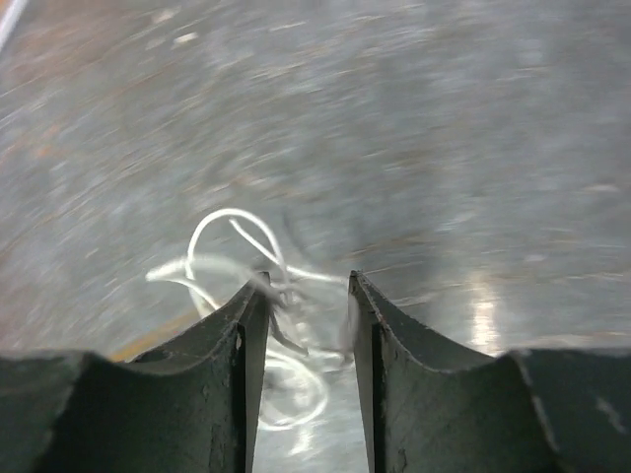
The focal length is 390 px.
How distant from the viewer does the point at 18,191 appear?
0.283 metres

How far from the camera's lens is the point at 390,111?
20.6 cm

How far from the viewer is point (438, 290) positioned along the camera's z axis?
19.6 centimetres

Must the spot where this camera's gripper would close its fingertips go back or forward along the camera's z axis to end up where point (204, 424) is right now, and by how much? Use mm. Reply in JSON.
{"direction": "back", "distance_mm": 89}

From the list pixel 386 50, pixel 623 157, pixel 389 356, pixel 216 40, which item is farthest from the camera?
pixel 216 40

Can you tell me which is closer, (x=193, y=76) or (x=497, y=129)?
(x=497, y=129)

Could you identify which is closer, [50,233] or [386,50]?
[386,50]

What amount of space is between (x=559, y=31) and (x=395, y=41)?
7.8 cm

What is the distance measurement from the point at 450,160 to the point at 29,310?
301mm

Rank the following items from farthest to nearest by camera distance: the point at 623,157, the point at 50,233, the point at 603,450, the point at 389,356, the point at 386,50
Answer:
1. the point at 50,233
2. the point at 386,50
3. the point at 623,157
4. the point at 389,356
5. the point at 603,450

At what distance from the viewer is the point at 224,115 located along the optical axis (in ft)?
0.772

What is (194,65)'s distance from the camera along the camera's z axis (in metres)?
0.243

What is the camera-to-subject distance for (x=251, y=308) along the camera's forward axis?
10.8cm

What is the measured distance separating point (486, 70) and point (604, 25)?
5.3 centimetres

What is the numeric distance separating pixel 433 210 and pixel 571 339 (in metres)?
0.088

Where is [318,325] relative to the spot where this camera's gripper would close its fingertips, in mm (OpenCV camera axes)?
(5, 31, 64)

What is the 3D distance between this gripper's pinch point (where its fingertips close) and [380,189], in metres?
0.081

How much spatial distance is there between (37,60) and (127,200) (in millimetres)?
136

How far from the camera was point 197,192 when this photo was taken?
0.239m

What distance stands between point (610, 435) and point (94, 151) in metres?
0.301

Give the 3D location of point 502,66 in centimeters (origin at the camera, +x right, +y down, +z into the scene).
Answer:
(9.5, -8.6, 19.1)

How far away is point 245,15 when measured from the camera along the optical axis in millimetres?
234

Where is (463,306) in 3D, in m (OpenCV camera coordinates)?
(0.075, 0.035, 0.192)

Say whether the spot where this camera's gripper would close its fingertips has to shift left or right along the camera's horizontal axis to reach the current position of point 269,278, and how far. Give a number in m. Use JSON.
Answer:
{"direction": "left", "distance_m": 0.023}

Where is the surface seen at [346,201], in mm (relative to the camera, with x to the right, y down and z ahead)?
(18, -19, 212)

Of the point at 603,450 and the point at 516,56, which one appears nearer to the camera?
the point at 603,450

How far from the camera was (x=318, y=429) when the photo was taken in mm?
211
